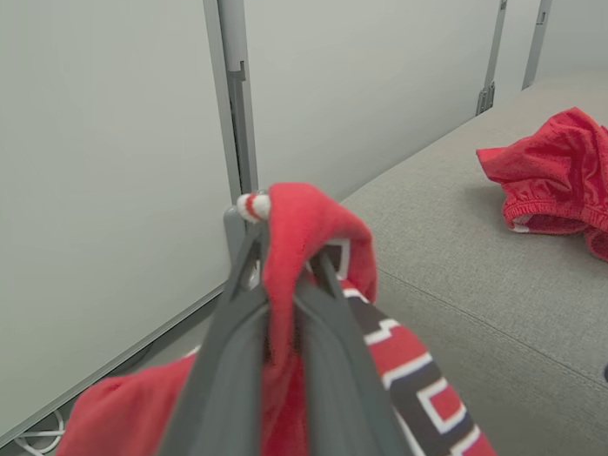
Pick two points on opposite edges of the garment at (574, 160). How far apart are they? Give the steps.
True span: about 13.1 cm
Edge pixels: (551, 234), (589, 117)
Apparent span = sqrt((589 - 551)^2 + (234 - 117)^2) = 123 px
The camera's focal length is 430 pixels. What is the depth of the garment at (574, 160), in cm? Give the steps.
Depth = focal length * true span / apparent span = 430 * 13.1 / 123 = 45.8 cm
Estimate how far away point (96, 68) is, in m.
0.55
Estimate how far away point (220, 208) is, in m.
0.80
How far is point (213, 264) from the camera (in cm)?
83.8
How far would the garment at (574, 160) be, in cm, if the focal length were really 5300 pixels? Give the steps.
Depth = focal length * true span / apparent span = 5300 * 13.1 / 123 = 564.5 cm
